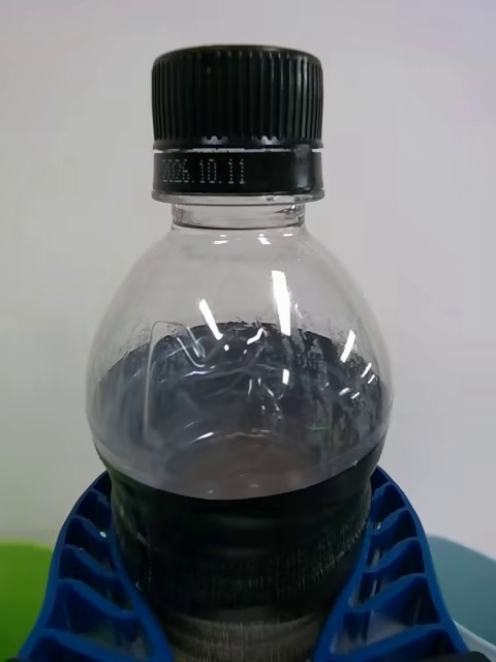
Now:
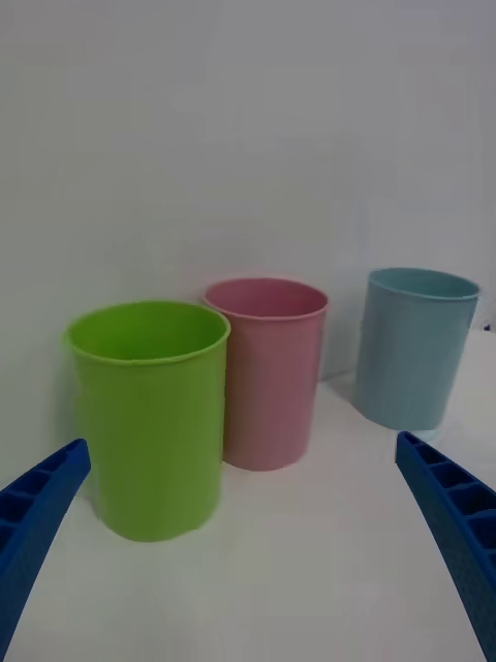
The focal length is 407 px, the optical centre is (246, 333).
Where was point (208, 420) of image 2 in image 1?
out of view
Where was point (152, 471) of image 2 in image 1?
out of view
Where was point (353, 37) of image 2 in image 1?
[424, 243]
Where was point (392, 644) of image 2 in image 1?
out of view
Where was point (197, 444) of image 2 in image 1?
out of view
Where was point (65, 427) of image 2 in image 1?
out of view
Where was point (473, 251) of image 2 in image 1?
out of view
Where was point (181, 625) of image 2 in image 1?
out of view
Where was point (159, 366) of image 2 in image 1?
out of view
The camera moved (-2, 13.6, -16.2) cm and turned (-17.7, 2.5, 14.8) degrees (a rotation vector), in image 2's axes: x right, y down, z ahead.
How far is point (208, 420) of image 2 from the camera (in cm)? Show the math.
Match in image 1: out of view, so can't triangulate
Depth by eye ≈ 41.7 cm
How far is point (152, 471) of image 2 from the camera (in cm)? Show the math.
Match in image 1: out of view, so can't triangulate
Depth by eye ≈ 40.1 cm
